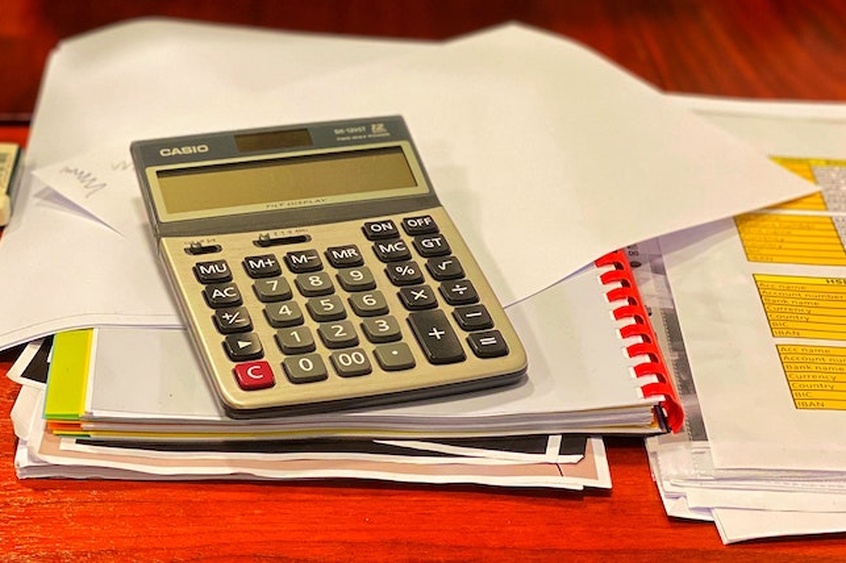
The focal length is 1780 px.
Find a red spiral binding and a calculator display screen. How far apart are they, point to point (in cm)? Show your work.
Red spiral binding: pixel (641, 334), depth ≈ 92.5 cm
Calculator display screen: pixel (286, 180), depth ≈ 97.3 cm
Offset across the image ≈ 20.4 cm
Depth offset = 97.3 − 92.5 = 4.8 cm
Distance = √(offset across the image² + depth offset²) = √(20.4² + 4.8²) = 21.0 cm
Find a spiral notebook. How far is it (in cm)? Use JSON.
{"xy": [555, 388], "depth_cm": 89.5}
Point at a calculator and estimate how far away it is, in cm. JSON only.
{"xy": [320, 270], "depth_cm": 91.8}
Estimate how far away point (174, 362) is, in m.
0.895
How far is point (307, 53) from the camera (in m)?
1.155
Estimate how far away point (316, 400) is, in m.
0.855
